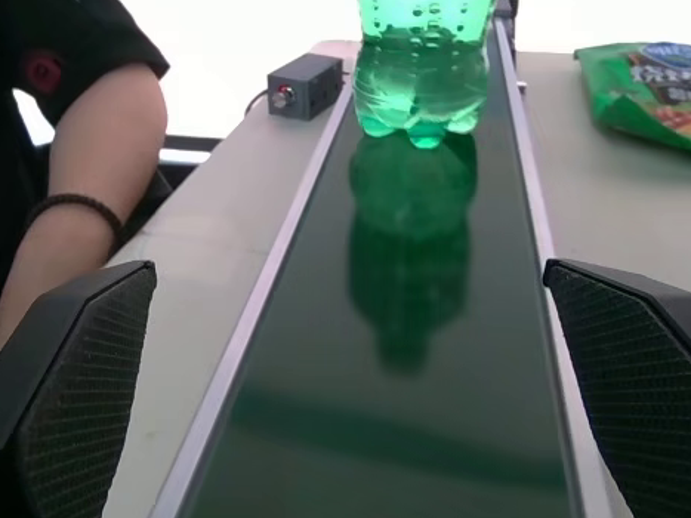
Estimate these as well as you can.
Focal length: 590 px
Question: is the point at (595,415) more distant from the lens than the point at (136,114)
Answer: no

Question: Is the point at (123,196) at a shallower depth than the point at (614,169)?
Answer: no

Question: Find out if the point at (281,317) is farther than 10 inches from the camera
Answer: no

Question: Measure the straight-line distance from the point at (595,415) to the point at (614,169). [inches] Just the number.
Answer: 12.8

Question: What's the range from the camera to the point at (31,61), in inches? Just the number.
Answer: 18.8

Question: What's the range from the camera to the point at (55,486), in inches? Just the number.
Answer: 2.5

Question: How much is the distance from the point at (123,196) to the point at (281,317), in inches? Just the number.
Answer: 12.7

